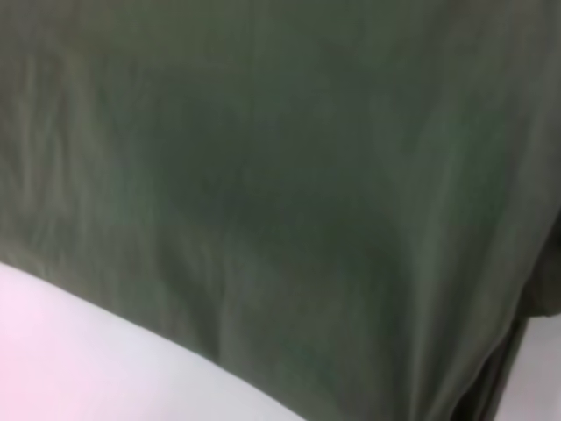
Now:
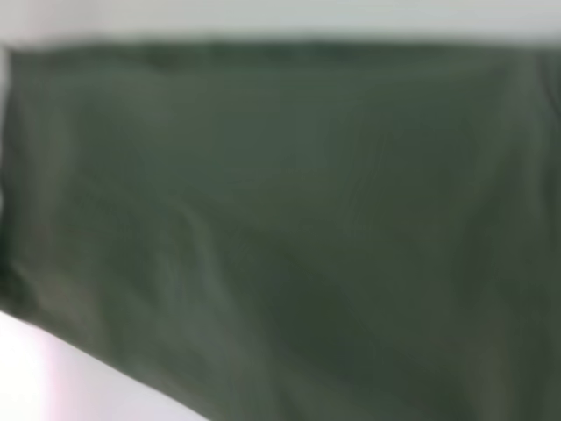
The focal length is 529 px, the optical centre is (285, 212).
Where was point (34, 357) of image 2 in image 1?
out of view
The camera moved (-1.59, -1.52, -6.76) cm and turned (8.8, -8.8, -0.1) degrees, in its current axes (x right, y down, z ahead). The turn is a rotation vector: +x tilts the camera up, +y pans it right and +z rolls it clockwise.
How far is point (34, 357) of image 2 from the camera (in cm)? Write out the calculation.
In image 1: out of view, so can't triangulate
Depth ≈ 50.0 cm
